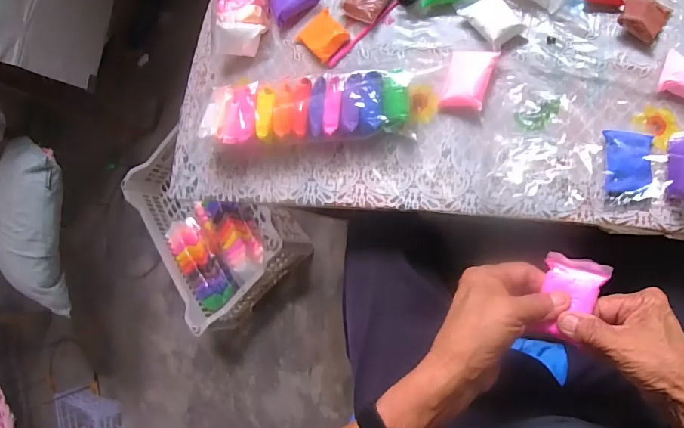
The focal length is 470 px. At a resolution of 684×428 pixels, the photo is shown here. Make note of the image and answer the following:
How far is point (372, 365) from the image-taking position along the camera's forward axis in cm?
48.5

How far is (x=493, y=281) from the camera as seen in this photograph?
346 mm

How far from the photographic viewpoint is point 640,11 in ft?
1.234

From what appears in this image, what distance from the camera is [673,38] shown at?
0.377m

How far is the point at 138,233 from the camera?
1430mm

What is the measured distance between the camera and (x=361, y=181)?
1.630ft

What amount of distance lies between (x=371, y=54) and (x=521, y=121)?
0.187 metres

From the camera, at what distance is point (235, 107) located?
519 mm

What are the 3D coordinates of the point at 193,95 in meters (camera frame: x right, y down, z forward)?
(-0.214, -0.162, 0.610)

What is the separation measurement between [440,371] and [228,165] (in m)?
0.375

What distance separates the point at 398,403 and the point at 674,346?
0.214 m

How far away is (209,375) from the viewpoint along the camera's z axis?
50.40 inches

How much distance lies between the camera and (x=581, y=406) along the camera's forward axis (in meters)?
0.415

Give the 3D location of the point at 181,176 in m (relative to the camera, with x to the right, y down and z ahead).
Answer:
(-0.220, -0.053, 0.603)

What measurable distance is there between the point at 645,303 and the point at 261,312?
41.38 inches

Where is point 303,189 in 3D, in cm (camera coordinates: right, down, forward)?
(-4.4, -2.7, 52.4)
